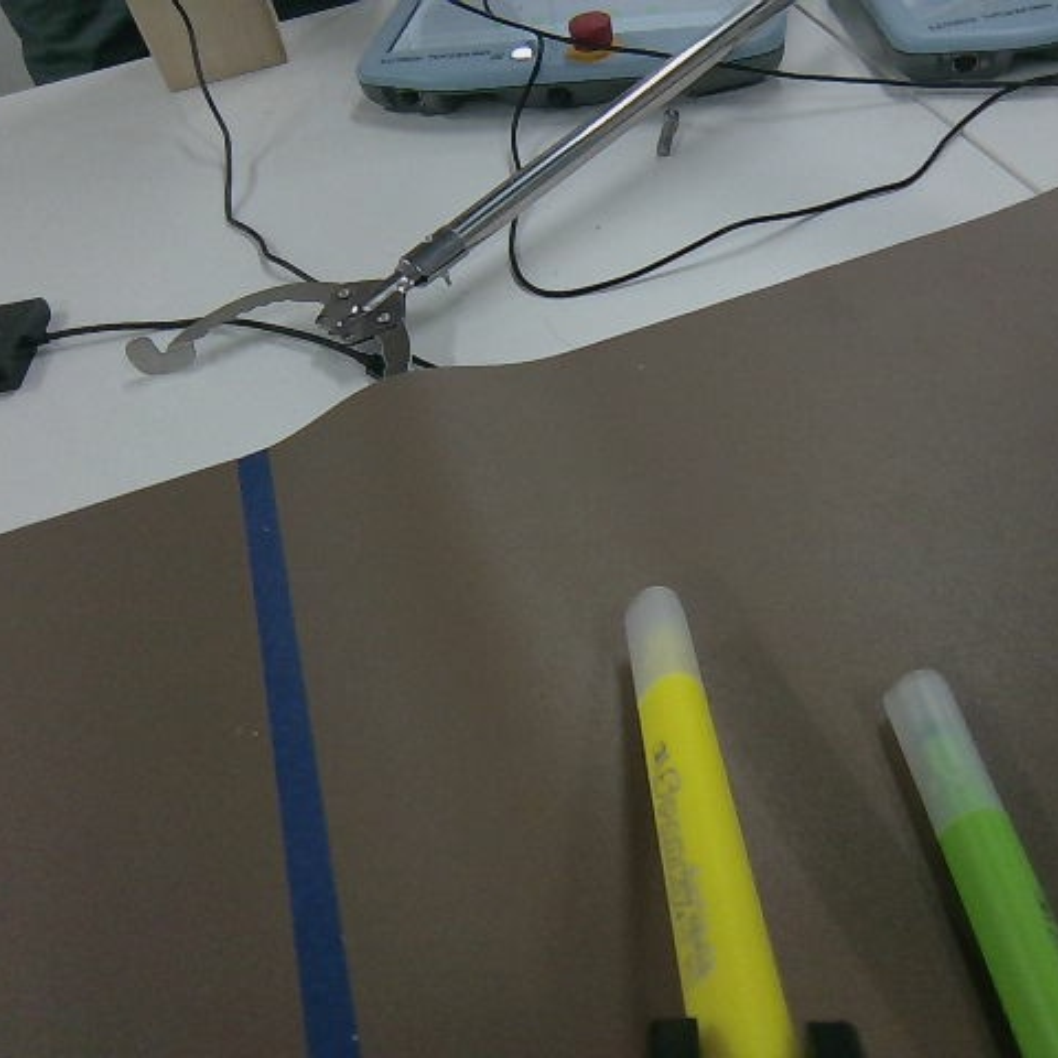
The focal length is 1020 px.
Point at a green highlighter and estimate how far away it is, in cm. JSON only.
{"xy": [1045, 1001], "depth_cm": 18.6}
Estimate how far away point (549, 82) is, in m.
0.675
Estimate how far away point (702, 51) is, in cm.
61.2
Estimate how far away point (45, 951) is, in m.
0.225
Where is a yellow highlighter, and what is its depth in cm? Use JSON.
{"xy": [732, 990], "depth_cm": 16.2}
